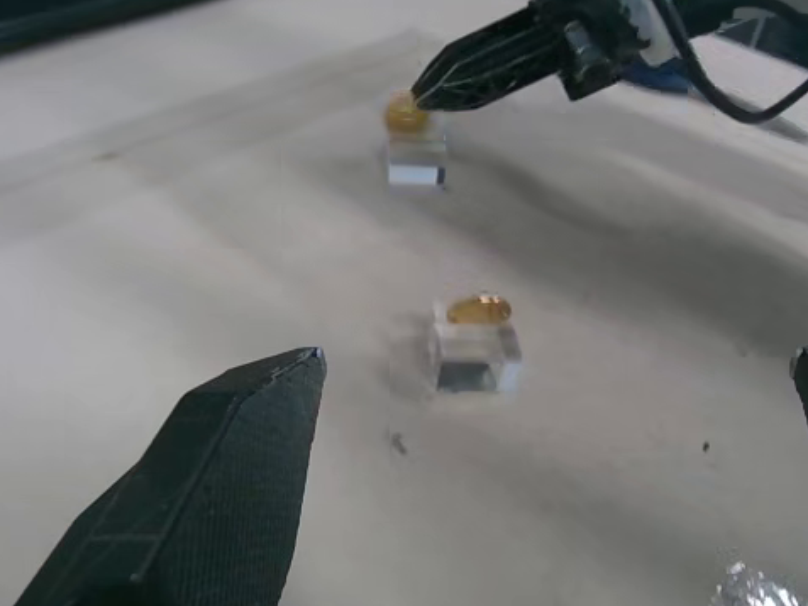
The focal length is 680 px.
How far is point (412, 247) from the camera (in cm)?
29.4
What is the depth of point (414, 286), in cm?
27.3
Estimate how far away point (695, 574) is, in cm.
19.9
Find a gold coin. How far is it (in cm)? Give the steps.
Pixel: (485, 308)
Opposite edges: (448, 308), (510, 308)
Size in the image = 510 - 448 = 62 px
True size ~ 2.2 cm
Depth = focal length * true size / size in the image = 680 * 2.2 / 62 = 24.1 cm
